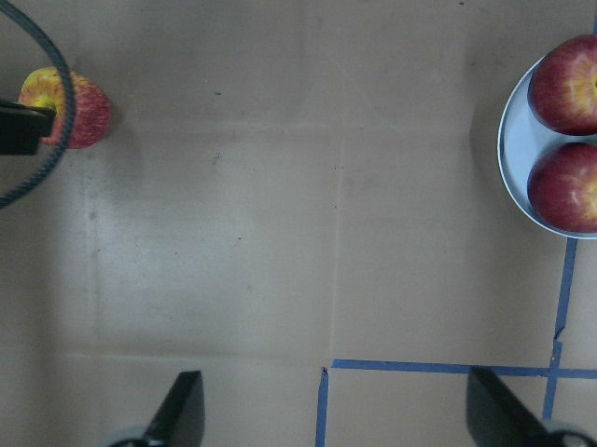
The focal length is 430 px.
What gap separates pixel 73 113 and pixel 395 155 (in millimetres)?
283

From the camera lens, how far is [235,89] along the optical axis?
409 mm

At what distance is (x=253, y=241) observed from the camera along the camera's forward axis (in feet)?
1.41

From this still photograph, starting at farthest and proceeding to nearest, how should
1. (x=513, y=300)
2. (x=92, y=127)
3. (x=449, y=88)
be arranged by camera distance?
(x=513, y=300)
(x=449, y=88)
(x=92, y=127)

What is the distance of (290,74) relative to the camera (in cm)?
40.6

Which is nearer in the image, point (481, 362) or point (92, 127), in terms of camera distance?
point (92, 127)

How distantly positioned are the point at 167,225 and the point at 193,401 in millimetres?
317

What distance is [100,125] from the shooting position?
1.271 feet

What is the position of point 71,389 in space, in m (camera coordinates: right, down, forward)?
(-0.243, 0.177, 0.459)

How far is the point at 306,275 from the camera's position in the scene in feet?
1.42

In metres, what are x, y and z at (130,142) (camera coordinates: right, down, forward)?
(-0.165, -0.079, 0.419)

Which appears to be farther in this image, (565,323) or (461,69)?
(565,323)

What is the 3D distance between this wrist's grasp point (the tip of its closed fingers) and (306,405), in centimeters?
32.3

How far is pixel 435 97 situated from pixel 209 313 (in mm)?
305

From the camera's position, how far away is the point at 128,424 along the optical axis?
46.3 cm

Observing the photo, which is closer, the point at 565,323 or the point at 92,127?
the point at 92,127

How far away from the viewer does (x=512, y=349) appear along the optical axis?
440 millimetres

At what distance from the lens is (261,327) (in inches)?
17.45

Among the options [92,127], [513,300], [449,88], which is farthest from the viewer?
[513,300]

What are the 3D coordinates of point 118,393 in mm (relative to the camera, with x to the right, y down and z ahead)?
(-192, 180, 458)

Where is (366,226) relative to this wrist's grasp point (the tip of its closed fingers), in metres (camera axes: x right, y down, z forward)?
(0.053, -0.054, 0.265)

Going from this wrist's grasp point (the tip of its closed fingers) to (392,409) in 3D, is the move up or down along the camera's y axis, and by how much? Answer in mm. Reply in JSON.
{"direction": "down", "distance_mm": 136}

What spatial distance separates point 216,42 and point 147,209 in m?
0.17

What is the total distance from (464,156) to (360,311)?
18.1 cm

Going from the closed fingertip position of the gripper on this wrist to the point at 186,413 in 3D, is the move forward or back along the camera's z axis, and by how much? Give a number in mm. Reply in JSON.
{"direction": "back", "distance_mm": 35}

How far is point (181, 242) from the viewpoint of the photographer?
17.02 inches

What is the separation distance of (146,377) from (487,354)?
0.35 m
